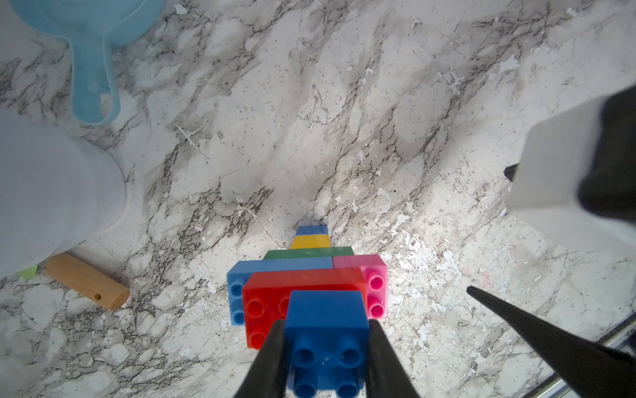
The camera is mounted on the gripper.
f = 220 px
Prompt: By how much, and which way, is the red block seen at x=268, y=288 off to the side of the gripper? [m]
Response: Left by 0.023 meters

